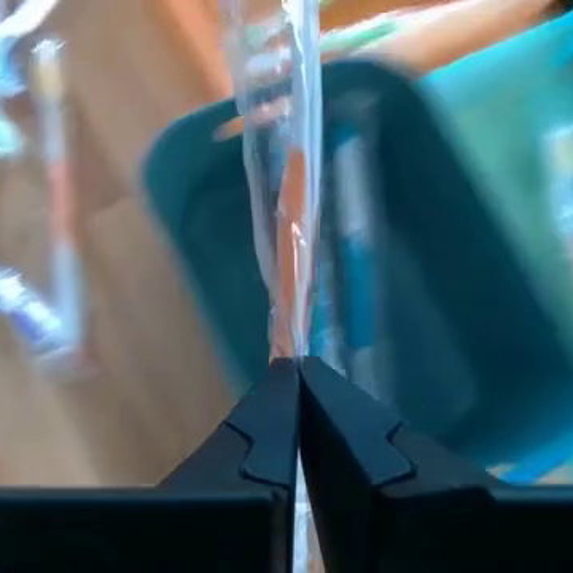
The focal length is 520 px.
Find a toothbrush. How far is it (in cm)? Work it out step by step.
Location: (46, 72)
Edge pixels: (45, 40), (74, 348)
Size in the image = √((74 - 45)² + (348 - 40)²) = 309 px
True size ≈ 18.0 cm
Distance from the camera = focal length × true size / size in the image = 520 × 18.0 / 309 = 30.3 cm
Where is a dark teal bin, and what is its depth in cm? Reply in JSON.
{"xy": [495, 392], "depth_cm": 27.1}
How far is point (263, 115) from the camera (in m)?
0.154
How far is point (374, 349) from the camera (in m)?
0.264
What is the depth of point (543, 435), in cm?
22.9
